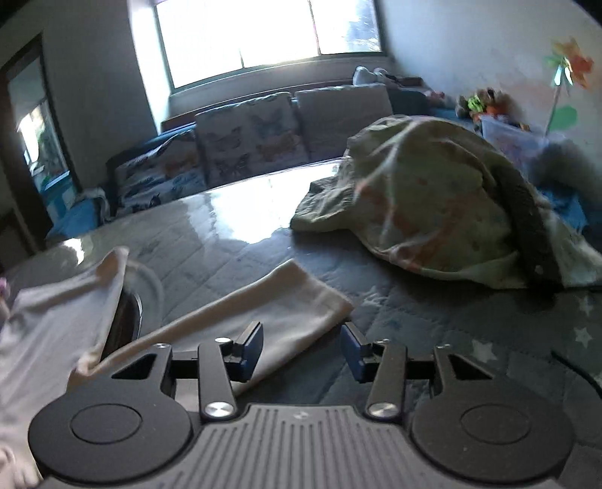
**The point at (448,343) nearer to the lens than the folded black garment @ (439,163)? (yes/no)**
not visible

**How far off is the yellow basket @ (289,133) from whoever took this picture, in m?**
no yellow basket in view

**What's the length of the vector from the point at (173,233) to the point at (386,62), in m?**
2.686

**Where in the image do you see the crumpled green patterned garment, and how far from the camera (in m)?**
(432,211), 0.214 metres

